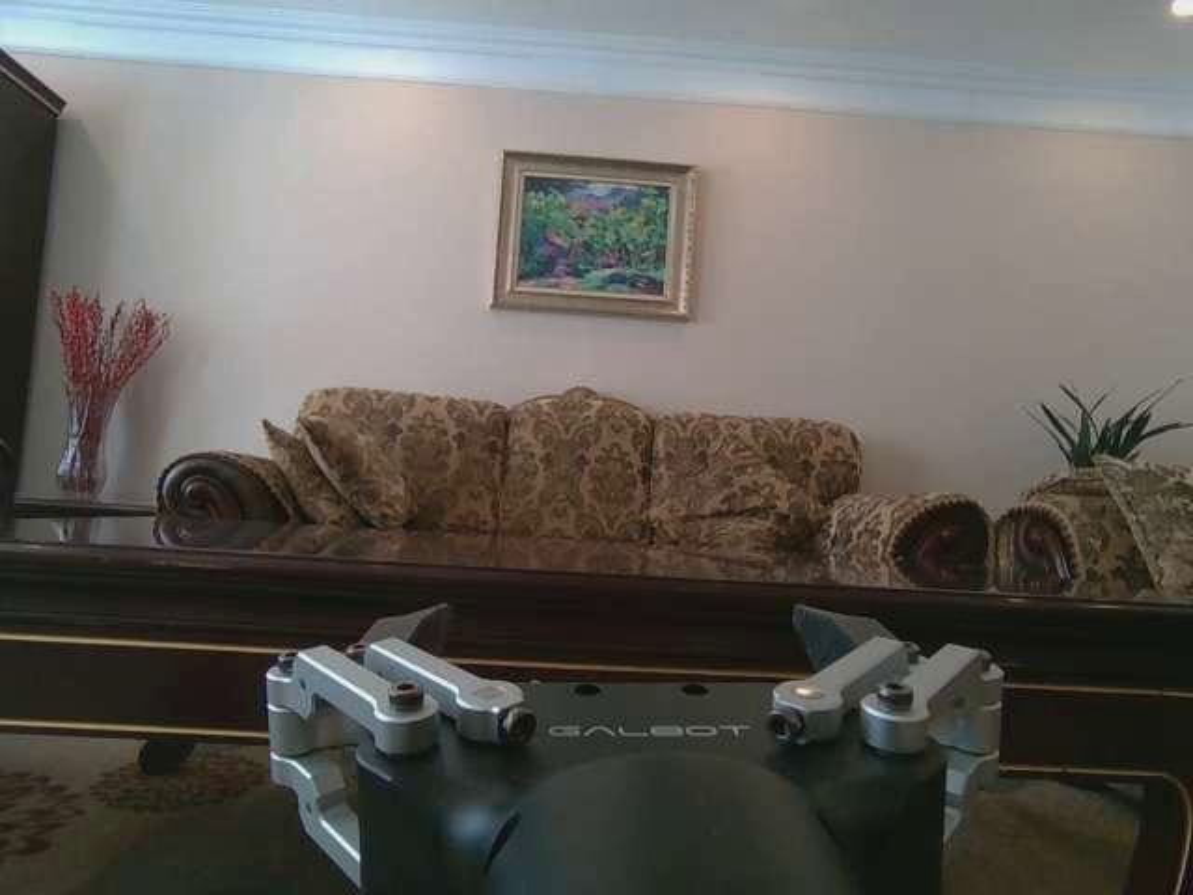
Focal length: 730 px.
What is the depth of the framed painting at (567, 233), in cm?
290.1
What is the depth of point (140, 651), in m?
0.771
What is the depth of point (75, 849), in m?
1.109
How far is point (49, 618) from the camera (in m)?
0.768
